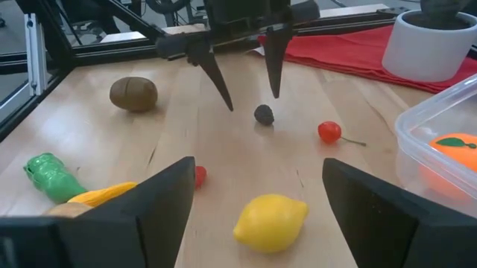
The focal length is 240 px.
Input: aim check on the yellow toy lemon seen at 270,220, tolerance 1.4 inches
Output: No.
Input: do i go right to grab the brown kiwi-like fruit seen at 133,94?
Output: No.
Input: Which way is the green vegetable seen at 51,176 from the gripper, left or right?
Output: Left for the green vegetable seen at 51,176.
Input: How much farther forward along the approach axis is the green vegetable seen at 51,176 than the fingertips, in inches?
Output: 4.7 inches forward.
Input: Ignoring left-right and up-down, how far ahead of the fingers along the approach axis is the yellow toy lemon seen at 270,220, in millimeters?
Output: Approx. 48 millimeters.
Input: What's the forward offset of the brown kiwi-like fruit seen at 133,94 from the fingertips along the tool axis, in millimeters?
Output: I'd say 240 millimeters.
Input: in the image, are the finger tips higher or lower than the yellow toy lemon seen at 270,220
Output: The finger tips are higher in the image.
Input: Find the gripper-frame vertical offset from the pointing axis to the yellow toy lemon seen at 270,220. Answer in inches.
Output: The gripper should go 2.7 inches down.
